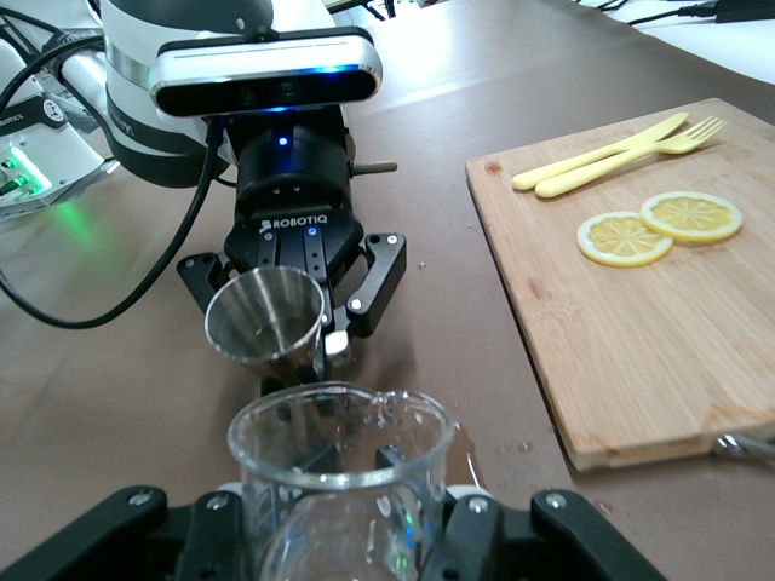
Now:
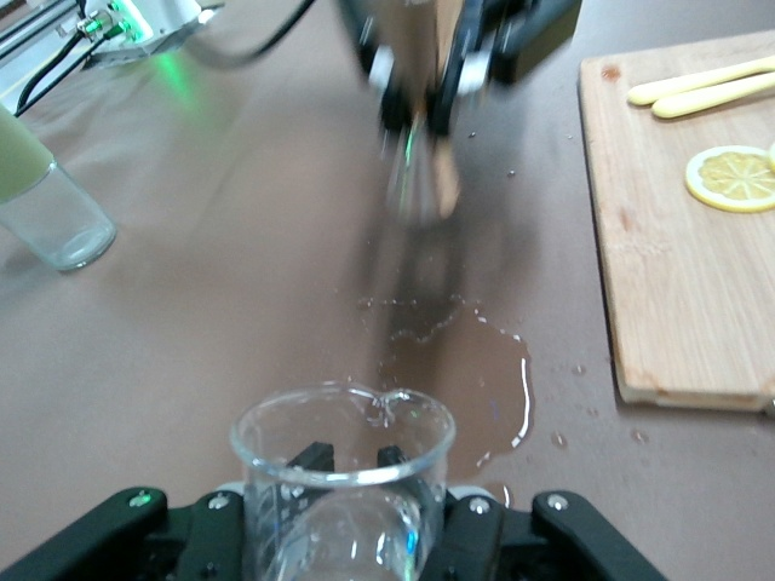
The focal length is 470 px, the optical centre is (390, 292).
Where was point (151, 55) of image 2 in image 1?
[50, 205]
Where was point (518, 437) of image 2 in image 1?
hidden
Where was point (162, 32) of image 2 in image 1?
[62, 183]
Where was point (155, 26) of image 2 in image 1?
[54, 178]
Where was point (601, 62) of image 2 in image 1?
[483, 160]
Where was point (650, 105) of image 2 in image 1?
[533, 189]
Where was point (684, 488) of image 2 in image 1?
[664, 557]
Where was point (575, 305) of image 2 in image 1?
[507, 380]
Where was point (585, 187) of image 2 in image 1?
[492, 267]
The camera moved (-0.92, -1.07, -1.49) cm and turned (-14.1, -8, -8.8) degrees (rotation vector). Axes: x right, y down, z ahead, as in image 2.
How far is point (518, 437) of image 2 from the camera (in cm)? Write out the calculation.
Same point in image 1: hidden, so can't triangulate
Depth ≈ 24.2 cm
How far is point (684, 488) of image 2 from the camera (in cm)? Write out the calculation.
Same point in image 1: (664, 557)
Lens distortion: small
Corrected for the turn = (664, 557) rotated by (14.1, 8, 8.8) degrees = (686, 477)
Shift in y = 477 - 488 = -11 px
Pixels from centre = 477 - 292 = 185 px
Depth = (focal length * move down - pixels from centre * move ahead) / shift = (470 * (-1.07) - 185 * (-1.49)) / (-11) = (-502.9 - (-275.65)) / (-11) = -227.25 / (-11) = 20.7 cm
